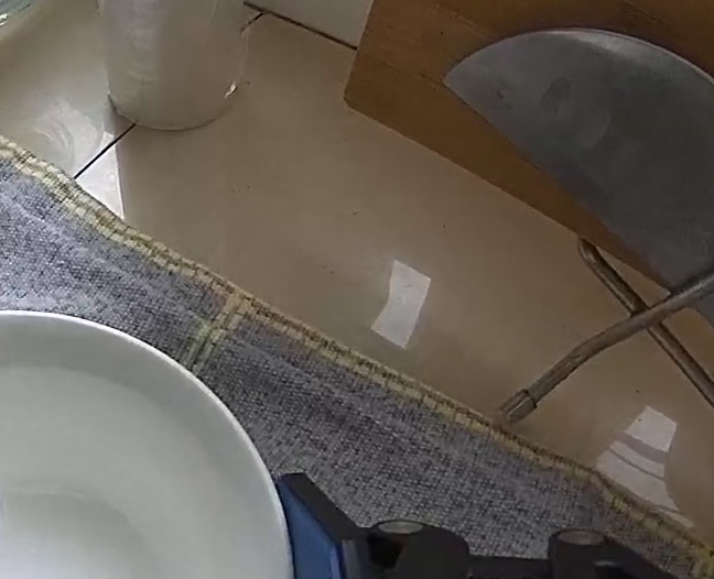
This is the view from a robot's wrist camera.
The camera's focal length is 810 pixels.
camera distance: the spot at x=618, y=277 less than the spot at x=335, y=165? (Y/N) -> Y
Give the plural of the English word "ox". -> Oxen
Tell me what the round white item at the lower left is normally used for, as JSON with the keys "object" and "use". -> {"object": "bowl", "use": "holding or serving food"}
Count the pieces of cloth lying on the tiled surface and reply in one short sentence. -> There is one piece of cloth on the tiled surface.
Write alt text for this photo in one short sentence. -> A white dish rests on a grey cloth with yellowish edging, on a glossy beige tiled surface.
